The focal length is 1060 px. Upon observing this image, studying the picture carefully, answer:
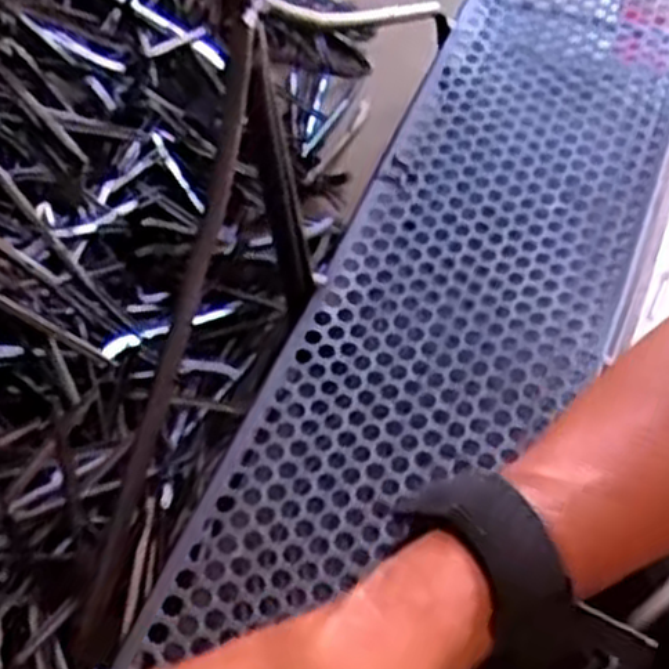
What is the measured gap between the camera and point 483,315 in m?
0.490

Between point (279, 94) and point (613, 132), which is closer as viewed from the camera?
point (613, 132)

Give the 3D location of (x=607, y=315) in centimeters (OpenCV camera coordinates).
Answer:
(12.7, -0.9, 48.1)

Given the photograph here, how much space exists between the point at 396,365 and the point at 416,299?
3.7 cm

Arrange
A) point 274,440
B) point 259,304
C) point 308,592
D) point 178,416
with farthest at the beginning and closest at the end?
point 259,304
point 178,416
point 274,440
point 308,592

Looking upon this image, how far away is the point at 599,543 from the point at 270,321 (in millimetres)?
304

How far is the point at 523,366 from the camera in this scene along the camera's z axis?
0.469 meters

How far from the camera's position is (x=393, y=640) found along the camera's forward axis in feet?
0.887

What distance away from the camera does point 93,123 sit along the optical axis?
548mm

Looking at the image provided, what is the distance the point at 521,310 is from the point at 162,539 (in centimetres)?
19.7

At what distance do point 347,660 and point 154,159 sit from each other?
372 mm

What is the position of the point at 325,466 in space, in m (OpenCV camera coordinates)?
(-0.003, 0.056, 0.451)

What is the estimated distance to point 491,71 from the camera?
595 millimetres

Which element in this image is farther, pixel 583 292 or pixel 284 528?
pixel 583 292

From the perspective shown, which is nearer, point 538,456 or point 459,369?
point 538,456

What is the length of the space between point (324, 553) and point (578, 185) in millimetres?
239

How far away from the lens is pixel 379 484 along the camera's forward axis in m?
0.446

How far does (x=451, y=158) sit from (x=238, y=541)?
0.780ft

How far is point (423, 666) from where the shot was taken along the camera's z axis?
0.270m

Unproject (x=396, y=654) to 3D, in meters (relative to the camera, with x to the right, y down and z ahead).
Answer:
(0.016, 0.083, 0.269)

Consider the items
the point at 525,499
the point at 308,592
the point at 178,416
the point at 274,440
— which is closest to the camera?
the point at 525,499

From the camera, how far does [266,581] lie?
42.1 cm

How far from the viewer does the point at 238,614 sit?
0.413 metres
